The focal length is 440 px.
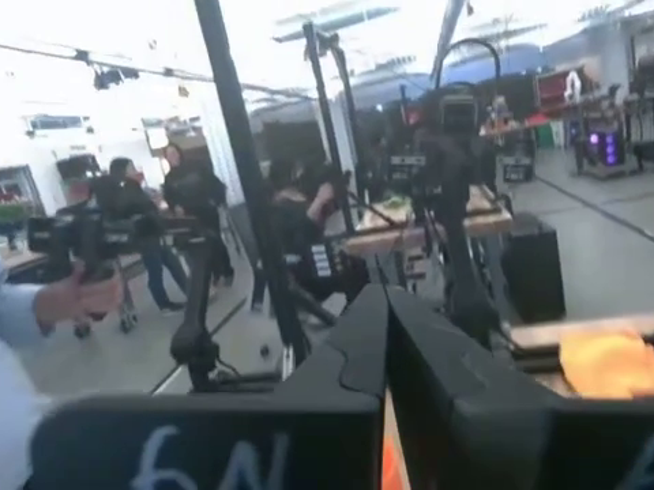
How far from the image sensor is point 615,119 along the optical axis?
4.833 metres

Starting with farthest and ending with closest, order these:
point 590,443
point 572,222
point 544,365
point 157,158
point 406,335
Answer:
point 157,158 > point 572,222 > point 544,365 > point 406,335 > point 590,443

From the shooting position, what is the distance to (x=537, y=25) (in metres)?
4.690

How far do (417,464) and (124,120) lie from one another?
5381mm

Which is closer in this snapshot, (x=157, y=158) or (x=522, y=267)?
(x=522, y=267)

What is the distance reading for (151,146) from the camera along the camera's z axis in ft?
16.237

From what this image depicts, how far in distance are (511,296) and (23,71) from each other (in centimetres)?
483.6

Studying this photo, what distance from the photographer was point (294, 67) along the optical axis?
4.306 meters

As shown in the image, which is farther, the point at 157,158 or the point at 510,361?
the point at 157,158

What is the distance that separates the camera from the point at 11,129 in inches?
169.63

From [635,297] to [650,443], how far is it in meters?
3.224

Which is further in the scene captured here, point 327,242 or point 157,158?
point 157,158

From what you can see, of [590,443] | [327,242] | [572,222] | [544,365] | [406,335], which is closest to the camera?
[590,443]

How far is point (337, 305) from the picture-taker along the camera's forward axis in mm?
2619

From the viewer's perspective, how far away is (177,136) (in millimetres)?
5003

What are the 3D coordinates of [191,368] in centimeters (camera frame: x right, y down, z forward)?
(-31.7, 28.9, 104.7)

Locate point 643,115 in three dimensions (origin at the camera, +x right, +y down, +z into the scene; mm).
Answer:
(3536, -1452, 4783)

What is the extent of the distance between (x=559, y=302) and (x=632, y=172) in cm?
346.5

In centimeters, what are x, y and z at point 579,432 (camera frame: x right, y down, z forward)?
(2.0, 1.5, 3.5)

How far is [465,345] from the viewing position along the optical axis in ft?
0.241

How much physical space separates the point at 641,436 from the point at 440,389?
3.1cm

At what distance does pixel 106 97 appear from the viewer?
15.429ft

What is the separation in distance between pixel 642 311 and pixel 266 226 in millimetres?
2585
